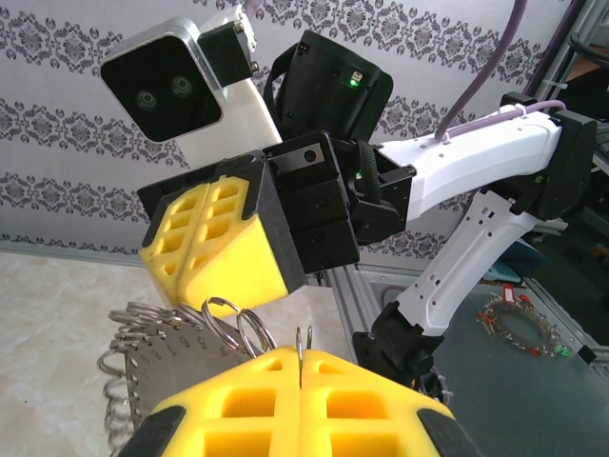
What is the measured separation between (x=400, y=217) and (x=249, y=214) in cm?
19.7

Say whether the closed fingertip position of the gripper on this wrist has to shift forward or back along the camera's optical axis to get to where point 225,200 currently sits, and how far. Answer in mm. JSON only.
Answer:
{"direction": "forward", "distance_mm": 55}

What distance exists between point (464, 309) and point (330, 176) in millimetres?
727

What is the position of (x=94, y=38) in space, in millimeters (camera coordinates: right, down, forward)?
(-310, -294, 564)

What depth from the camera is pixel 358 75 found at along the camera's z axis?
0.229m

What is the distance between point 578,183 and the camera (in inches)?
15.06

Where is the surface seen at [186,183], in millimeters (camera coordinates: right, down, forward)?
(-55, -24, 186)

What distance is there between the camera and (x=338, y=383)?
0.073m

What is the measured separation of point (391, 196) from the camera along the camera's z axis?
292 mm

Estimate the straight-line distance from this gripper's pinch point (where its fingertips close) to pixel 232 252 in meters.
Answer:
0.049

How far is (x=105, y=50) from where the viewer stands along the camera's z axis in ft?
1.886

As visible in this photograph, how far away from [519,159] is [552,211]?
0.309 feet

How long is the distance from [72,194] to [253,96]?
0.655 metres

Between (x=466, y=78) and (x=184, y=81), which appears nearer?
(x=184, y=81)

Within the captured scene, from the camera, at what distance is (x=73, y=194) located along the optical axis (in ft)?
2.284

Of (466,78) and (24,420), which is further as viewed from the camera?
(466,78)

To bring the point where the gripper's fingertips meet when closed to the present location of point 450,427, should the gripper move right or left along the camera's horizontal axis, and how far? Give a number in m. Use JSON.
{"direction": "right", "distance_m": 0.024}

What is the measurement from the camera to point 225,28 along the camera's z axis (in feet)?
0.505

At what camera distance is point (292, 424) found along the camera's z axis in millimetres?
60

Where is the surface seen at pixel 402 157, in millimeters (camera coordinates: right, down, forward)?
(89, -63, 319)

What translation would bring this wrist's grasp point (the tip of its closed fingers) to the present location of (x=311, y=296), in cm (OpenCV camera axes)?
(2.5, 9.2, 63.6)

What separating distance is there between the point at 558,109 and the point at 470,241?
0.163 metres

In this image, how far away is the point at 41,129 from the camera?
62.7 centimetres

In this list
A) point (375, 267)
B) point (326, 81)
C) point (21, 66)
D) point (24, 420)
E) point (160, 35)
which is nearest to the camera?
point (160, 35)

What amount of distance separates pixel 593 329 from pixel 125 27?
116.71 inches

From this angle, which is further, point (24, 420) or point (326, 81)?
point (24, 420)

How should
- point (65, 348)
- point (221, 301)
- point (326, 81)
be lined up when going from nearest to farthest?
point (221, 301), point (326, 81), point (65, 348)
